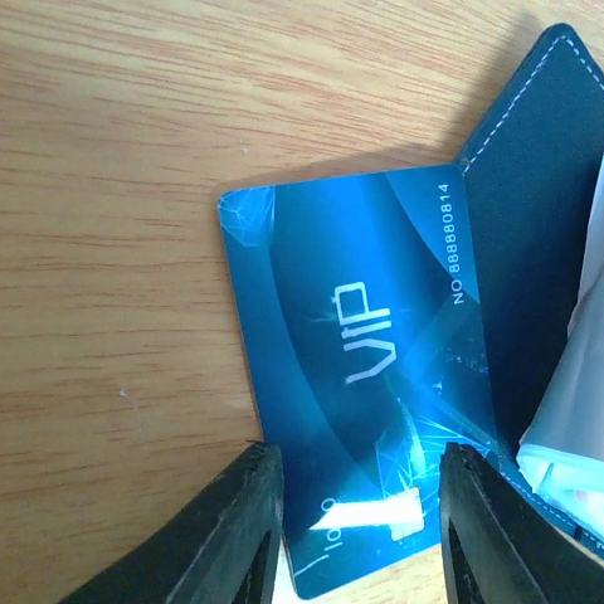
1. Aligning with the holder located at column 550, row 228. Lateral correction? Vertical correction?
Jog 2.0 in right and 1.3 in up.
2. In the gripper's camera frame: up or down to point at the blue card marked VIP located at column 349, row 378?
Up.
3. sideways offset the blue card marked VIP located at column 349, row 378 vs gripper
0.1 in left, approximately.
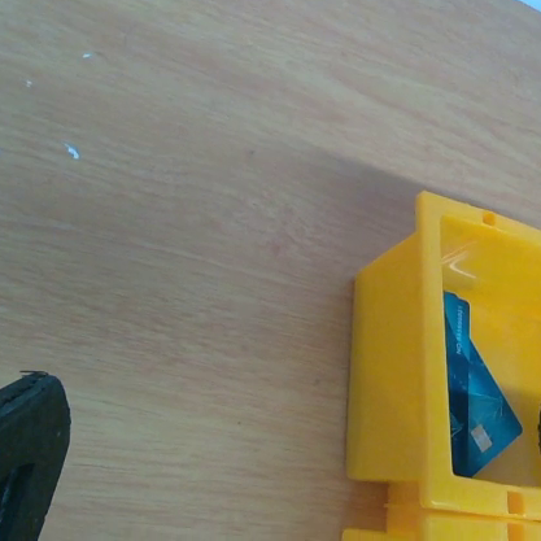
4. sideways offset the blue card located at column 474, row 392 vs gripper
3.3 in right, approximately.
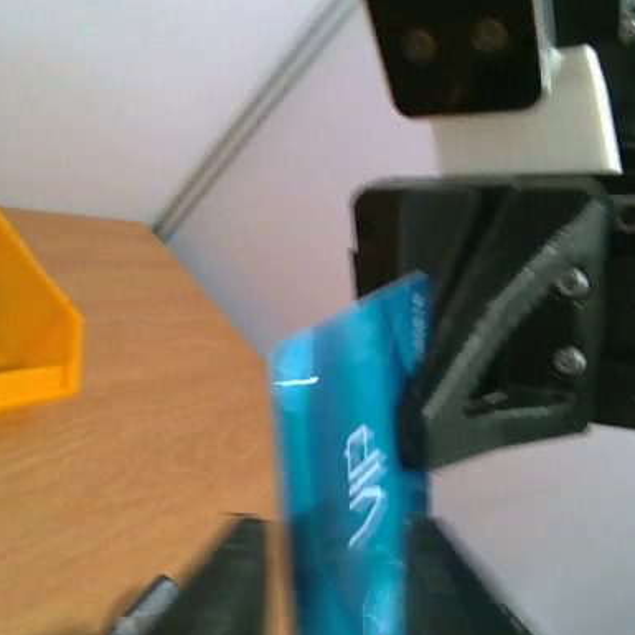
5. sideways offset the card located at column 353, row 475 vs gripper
0.1 in right, approximately.
